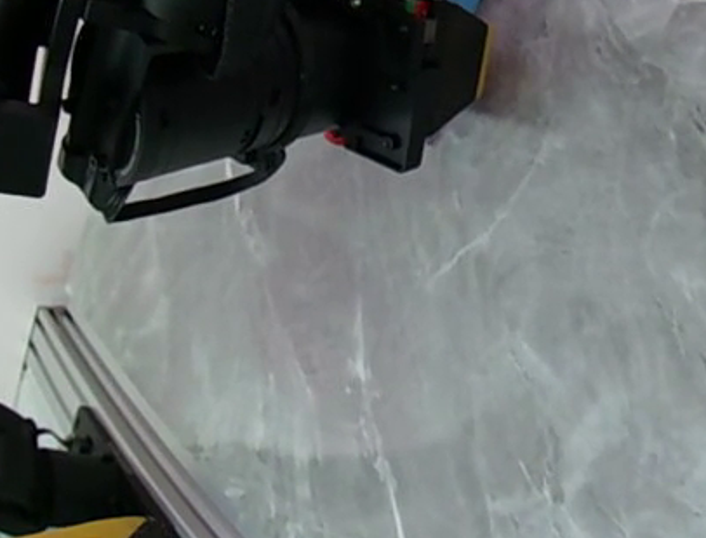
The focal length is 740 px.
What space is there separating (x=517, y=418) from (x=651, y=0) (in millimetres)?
192

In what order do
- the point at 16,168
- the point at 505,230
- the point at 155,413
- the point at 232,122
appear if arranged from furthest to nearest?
the point at 155,413, the point at 505,230, the point at 232,122, the point at 16,168

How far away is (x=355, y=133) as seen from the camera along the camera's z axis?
0.957 ft

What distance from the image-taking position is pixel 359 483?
0.357m

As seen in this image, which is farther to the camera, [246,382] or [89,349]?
[89,349]

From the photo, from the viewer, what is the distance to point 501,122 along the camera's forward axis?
0.341 metres

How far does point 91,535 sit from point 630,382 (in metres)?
0.225

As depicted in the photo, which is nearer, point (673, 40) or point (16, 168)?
point (16, 168)

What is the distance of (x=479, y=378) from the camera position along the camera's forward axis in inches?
12.50

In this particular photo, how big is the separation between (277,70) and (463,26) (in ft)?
0.319

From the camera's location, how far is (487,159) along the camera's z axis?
1.124 feet

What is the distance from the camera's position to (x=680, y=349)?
252 millimetres

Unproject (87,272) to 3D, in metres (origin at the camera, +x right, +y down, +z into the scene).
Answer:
(-0.261, 0.007, 0.683)

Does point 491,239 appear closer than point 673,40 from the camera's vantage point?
No

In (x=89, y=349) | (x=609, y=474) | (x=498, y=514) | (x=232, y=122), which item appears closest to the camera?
(x=232, y=122)

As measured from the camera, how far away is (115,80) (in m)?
0.210

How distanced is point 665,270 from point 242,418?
0.893ft

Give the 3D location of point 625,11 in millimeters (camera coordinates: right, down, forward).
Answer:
(120, -115, 300)

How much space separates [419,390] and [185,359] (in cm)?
22.2

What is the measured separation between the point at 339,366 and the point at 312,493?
0.071 meters

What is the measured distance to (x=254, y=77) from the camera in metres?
0.236

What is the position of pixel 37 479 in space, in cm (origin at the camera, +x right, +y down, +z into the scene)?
(-22.3, 14.6, 45.3)

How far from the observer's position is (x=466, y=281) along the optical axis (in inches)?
13.19
